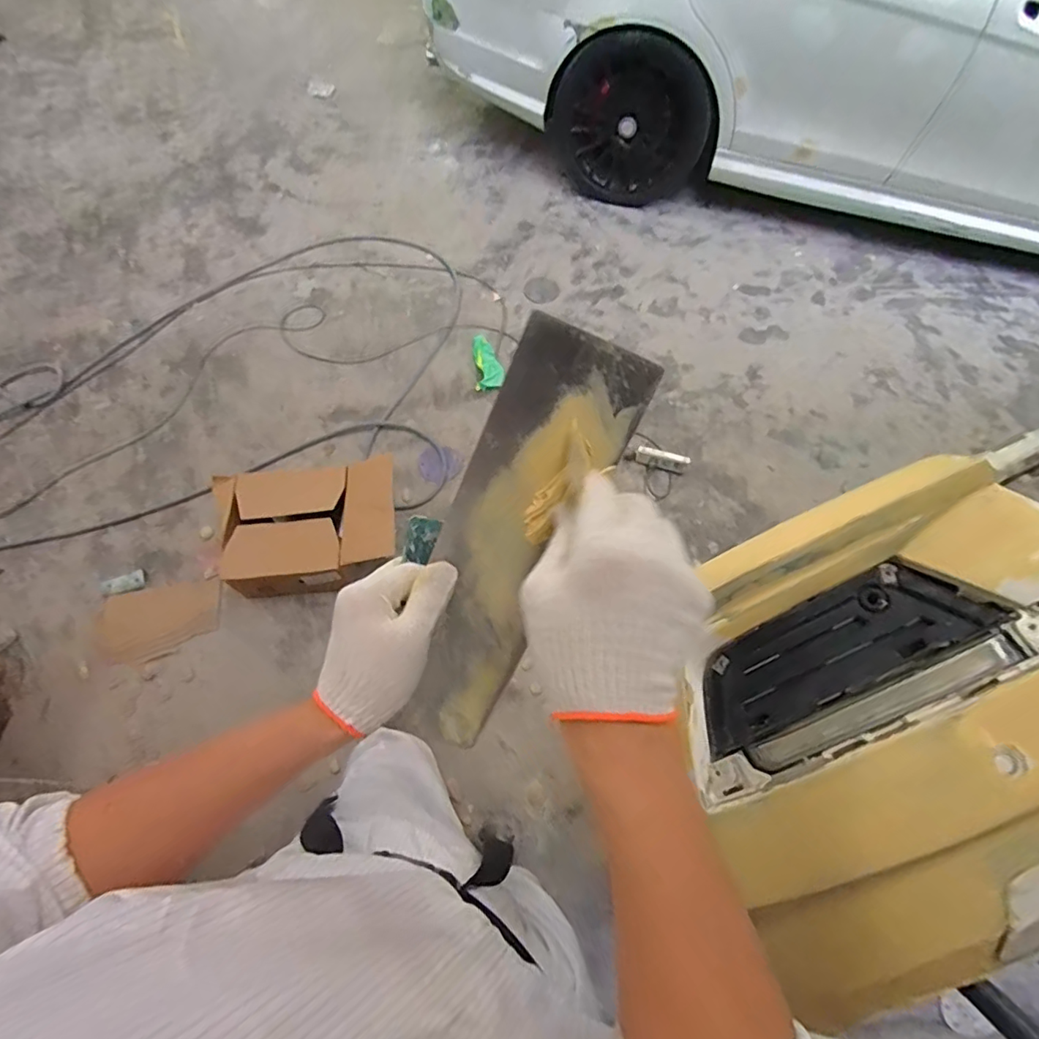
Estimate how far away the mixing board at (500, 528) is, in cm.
38.8
